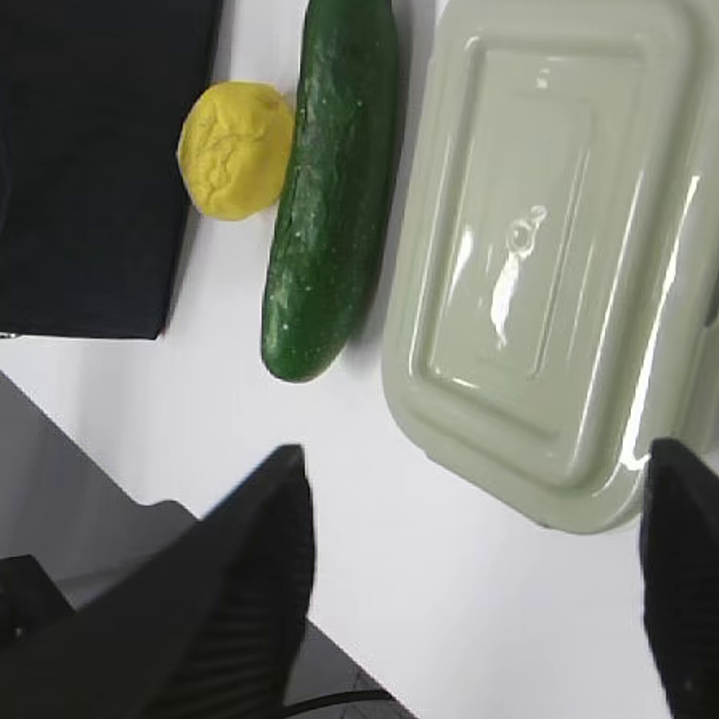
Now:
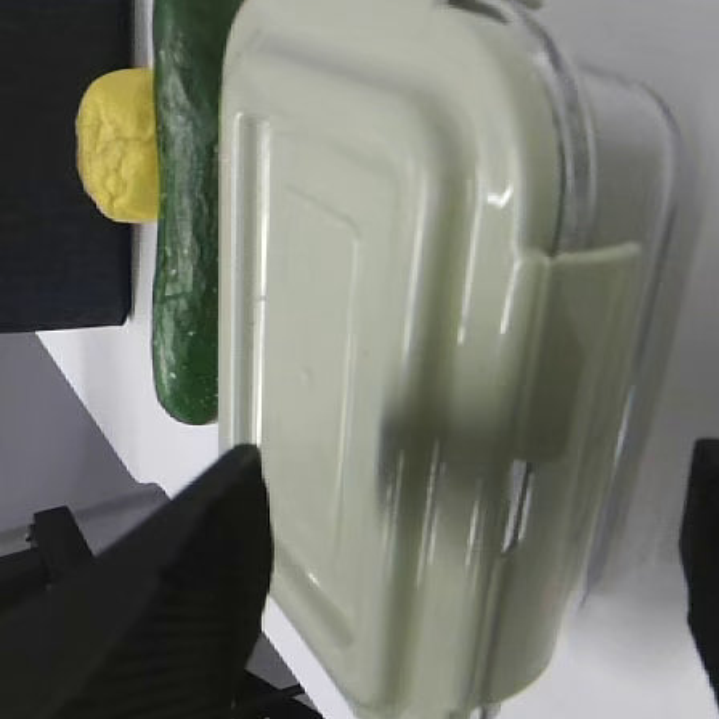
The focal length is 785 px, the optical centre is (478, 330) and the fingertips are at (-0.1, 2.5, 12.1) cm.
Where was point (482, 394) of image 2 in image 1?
[711, 200]
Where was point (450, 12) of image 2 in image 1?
out of view
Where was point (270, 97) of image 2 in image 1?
[508, 20]
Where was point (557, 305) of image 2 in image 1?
out of view
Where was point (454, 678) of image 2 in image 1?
[666, 414]
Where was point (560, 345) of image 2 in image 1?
out of view
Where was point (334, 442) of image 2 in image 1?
[546, 283]
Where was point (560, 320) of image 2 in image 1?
out of view
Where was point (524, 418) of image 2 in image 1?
out of view
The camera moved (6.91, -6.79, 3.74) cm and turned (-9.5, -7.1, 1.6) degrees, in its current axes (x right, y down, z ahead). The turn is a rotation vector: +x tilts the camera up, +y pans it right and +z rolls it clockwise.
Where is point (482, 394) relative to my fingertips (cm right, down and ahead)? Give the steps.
Same point in image 1: (711, 200)
Lens distortion: small
With the camera's turn undone = (711, 200) rotated by (9.5, 7.1, -1.6) degrees = (829, 43)
Shift in y = 43 - 394 = -351 px
Pixels from centre = 43 - 330 = -287 px
Depth = (focal length * move down - pixels from centre * move ahead) / shift = (785 * (-6.79) - (-287) * 3.74) / (-351) = (-5330.15 - (-1073.38)) / (-351) = -4256.77 / (-351) = 12.1 cm
Right of the camera = (x - centre x) * depth / focal length = (482 - 478) * 12.1 / 785 = 0.1 cm
Down from the camera = (y - centre y) * depth / focal length = (394 - 330) * 12.1 / 785 = 1.0 cm
From the fingertips = (right, down, depth) - fingertips = (0.1, 1.0, 12.1) - (-0.1, 2.5, 12.1) = (0.2, -1.5, 0.0) cm
Is that point where the fingertips would close? maybe
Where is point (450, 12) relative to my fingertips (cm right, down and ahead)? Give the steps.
Same point in image 1: out of view, so can't triangulate
Estimated depth: about 11.8 cm
Right of the camera = (x - centre x) * depth / focal length = (450 - 478) * 11.8 / 785 = -0.4 cm
Down from the camera = (y - centre y) * depth / focal length = (12 - 330) * 11.8 / 785 = -4.8 cm
From the fingertips = (right, down, depth) - fingertips = (-0.4, -4.8, 11.8) - (-0.1, 2.5, 12.1) = (-0.3, -7.3, -0.3) cm
Is that point where the fingertips would close? no
